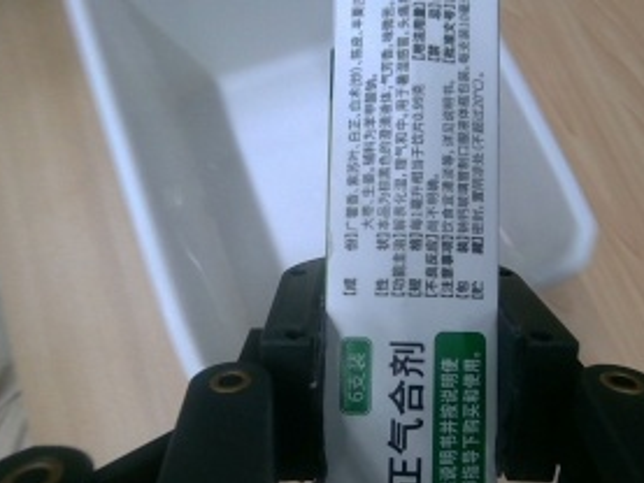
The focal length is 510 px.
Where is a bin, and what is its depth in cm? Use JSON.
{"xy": [205, 175], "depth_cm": 33.8}
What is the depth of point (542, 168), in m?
0.22
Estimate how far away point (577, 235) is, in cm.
20.7
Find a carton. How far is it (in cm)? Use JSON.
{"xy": [412, 175], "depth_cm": 8.9}
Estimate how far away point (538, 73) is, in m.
0.37
